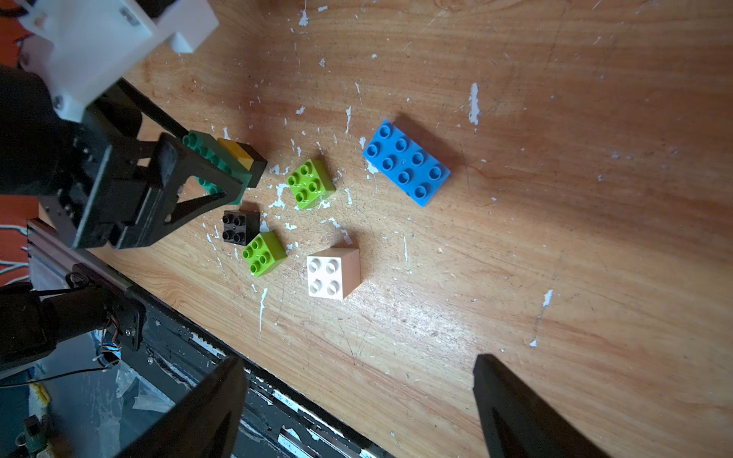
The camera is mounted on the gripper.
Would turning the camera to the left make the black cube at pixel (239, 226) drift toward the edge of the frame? no
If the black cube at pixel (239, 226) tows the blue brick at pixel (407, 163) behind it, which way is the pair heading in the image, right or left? left
